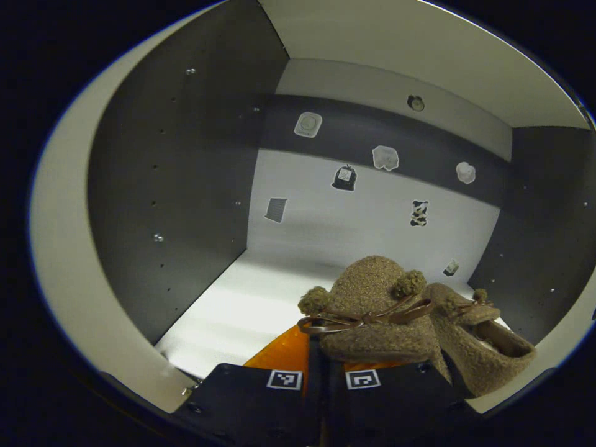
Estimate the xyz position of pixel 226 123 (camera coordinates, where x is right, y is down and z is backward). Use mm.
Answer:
(-91, -136, -202)

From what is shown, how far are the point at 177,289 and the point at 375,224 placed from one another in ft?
1.114

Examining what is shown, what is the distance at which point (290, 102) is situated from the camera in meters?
0.292

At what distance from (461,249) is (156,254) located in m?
0.533

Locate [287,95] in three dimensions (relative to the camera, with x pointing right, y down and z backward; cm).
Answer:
(-2.9, -25.9, -28.8)

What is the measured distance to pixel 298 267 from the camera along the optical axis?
1.232 ft

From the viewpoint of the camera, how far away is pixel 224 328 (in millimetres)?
192

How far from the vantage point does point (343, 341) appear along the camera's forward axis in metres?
0.087

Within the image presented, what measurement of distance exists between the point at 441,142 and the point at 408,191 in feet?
0.434

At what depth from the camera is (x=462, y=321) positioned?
0.428 feet

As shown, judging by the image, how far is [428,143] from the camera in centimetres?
27.7

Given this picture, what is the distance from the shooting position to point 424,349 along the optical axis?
0.069m

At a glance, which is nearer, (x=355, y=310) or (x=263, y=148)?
(x=355, y=310)

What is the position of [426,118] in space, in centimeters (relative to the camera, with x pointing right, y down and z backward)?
(22.7, -22.3, -25.9)

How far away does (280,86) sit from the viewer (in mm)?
282

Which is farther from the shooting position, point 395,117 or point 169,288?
point 395,117

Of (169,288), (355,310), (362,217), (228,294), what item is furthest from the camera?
(362,217)

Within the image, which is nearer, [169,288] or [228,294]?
[169,288]

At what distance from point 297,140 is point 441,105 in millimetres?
296

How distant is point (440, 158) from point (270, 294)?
15.77 inches

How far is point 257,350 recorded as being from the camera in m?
0.169

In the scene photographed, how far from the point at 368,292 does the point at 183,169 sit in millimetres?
200

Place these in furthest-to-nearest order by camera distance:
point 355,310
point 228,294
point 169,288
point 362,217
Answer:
point 362,217 > point 228,294 > point 169,288 > point 355,310
